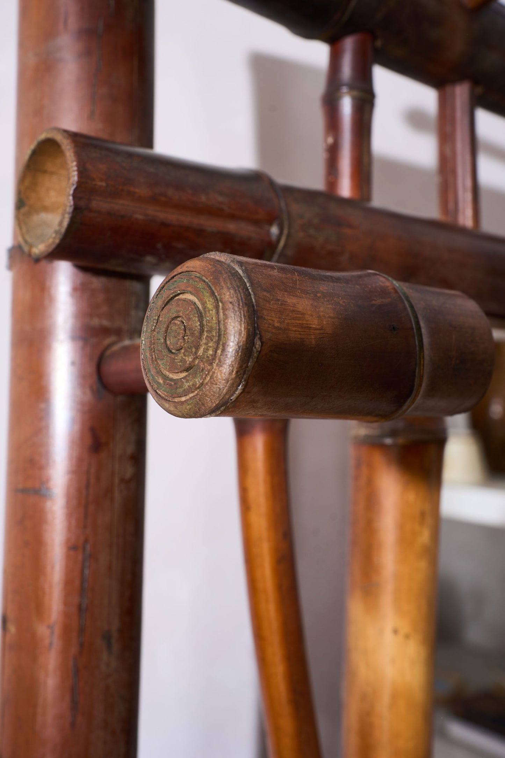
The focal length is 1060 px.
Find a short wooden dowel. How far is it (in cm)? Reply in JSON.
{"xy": [123, 368], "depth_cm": 37.3}
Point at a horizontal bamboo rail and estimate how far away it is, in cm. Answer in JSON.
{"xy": [311, 344], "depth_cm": 26.6}
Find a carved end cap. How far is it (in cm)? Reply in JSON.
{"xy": [200, 336], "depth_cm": 26.2}
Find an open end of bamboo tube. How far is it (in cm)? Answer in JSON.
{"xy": [44, 195], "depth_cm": 37.1}
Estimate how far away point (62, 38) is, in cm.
40.1
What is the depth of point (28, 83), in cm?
40.9
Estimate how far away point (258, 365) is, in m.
0.258
